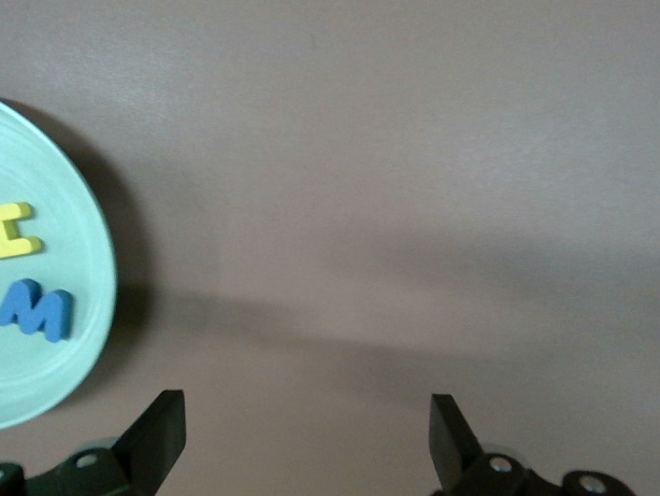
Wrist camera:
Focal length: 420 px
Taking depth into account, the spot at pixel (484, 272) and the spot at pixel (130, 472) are 21.7 centimetres apart.
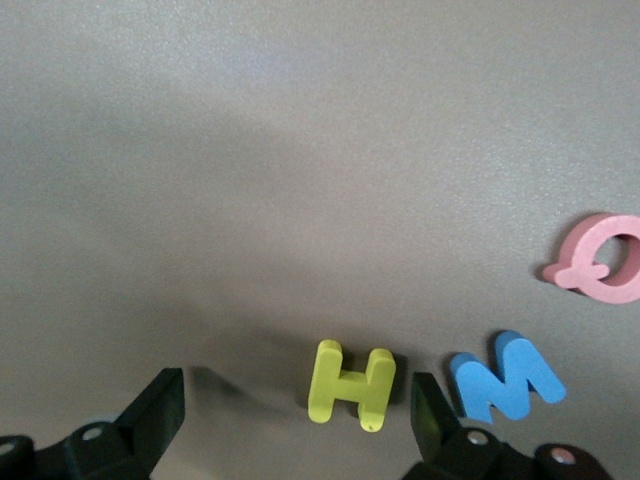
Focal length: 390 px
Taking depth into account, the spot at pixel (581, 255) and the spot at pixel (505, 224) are 2.8 centimetres apart.
